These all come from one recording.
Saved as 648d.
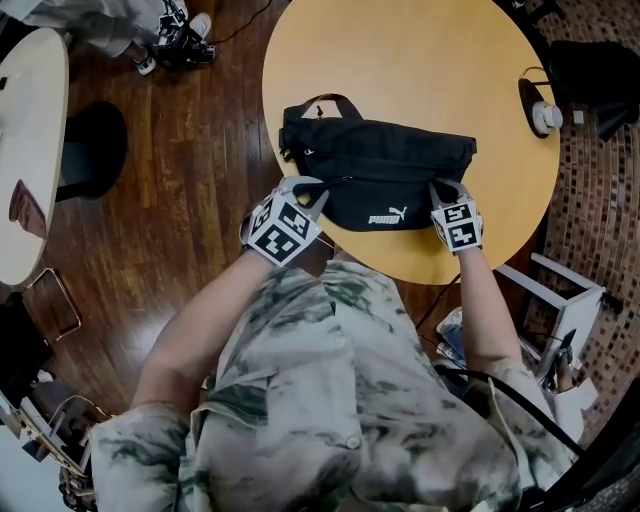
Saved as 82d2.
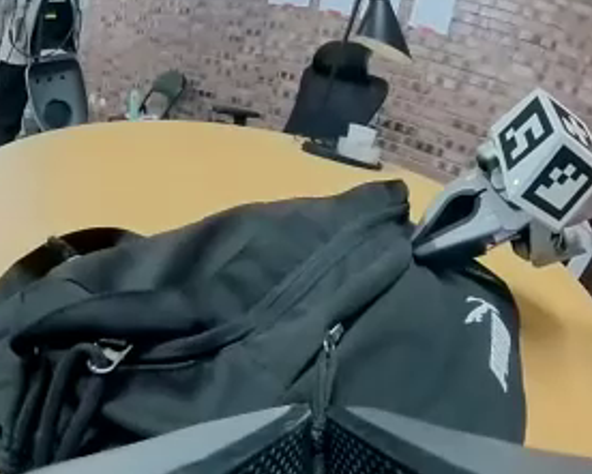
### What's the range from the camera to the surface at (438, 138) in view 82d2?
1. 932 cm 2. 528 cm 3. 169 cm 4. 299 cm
3.

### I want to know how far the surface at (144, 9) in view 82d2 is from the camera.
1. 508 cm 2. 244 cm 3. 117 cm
2.

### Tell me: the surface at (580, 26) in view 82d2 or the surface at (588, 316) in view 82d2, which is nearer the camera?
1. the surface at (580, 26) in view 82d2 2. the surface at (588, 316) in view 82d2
2.

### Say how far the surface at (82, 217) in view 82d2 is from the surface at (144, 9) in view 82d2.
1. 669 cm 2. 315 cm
2.

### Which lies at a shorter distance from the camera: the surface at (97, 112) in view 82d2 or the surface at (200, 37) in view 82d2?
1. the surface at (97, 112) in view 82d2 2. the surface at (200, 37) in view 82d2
2.

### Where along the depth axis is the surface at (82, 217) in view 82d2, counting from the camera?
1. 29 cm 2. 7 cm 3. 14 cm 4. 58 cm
1.

